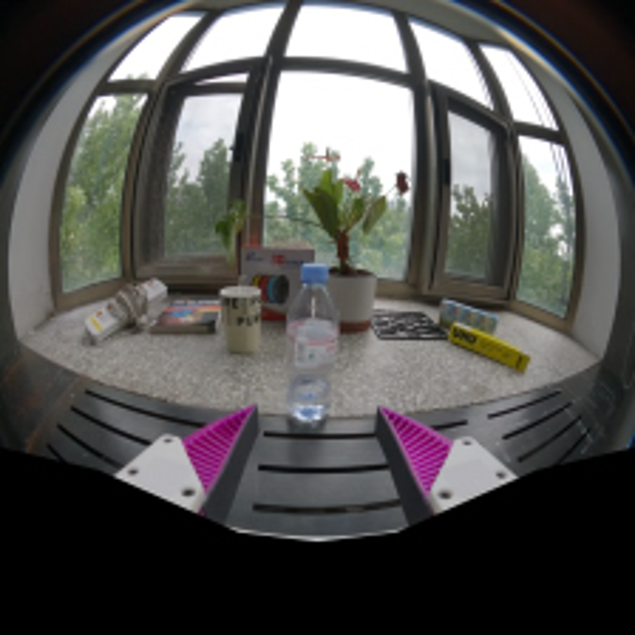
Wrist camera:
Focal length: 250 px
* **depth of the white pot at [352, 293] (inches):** 24.7
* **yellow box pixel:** [489, 347]
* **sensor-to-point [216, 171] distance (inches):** 32.8
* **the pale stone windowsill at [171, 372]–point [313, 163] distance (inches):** 35.6
